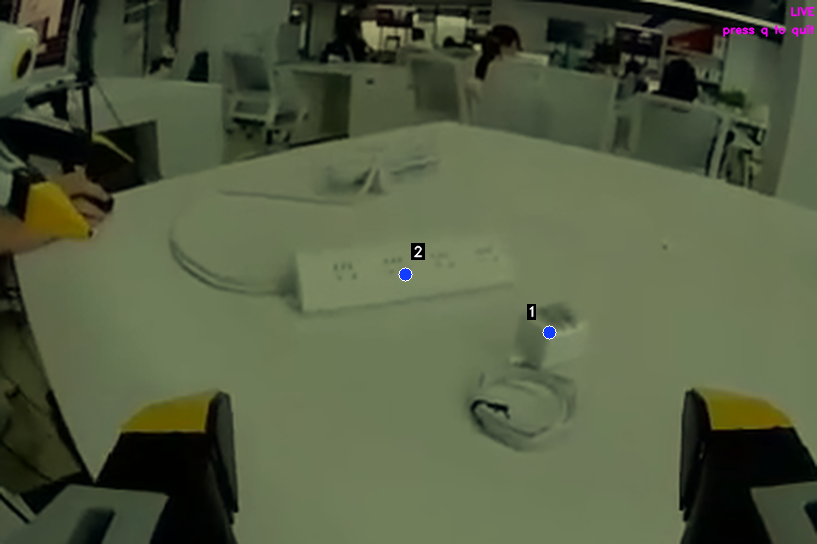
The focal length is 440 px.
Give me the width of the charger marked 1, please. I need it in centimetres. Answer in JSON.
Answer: {"value_cm": 5.5}
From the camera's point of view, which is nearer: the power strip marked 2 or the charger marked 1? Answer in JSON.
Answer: {"value": "charger"}
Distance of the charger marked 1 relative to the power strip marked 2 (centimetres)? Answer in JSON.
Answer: {"value_cm": 14.4}
